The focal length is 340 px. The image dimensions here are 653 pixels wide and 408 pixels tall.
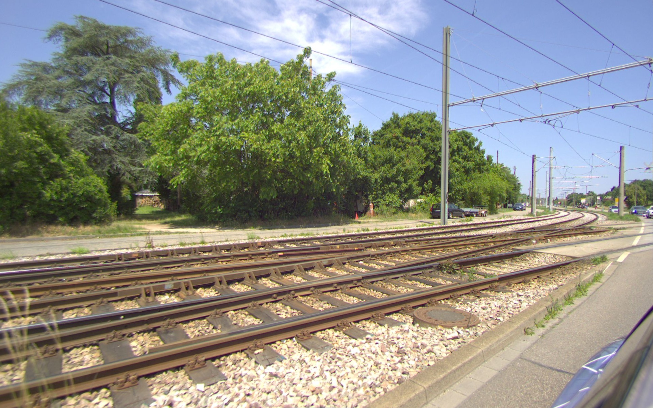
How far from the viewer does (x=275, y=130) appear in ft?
60.9

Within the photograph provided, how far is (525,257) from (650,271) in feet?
9.06

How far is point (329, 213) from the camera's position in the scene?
24611 millimetres

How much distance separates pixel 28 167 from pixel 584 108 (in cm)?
2404

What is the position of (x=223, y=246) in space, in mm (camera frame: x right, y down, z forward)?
(-2897, 1317, 9905)

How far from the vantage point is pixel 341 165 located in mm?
24150

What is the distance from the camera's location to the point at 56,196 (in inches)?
525

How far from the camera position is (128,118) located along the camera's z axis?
30.4 metres

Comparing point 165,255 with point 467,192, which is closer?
point 165,255

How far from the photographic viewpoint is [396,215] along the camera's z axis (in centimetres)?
2989

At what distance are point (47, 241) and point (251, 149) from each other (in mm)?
8738

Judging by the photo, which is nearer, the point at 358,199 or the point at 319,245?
the point at 319,245

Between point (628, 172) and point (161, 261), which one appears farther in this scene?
point (628, 172)

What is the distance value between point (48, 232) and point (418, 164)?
3353cm

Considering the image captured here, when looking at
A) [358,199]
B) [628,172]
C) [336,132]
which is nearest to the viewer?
[336,132]

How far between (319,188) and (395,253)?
11.7 metres

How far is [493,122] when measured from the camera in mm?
19612

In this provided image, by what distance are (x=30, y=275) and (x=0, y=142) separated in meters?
8.89

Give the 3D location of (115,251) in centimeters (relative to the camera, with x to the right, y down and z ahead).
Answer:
(-574, 137, 939)

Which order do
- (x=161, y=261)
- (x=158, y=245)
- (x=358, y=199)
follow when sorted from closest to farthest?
1. (x=161, y=261)
2. (x=158, y=245)
3. (x=358, y=199)

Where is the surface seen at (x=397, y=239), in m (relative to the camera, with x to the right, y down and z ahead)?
(2.99, 1.52, 13.45)

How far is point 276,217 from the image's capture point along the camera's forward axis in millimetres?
21201

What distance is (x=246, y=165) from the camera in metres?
18.5
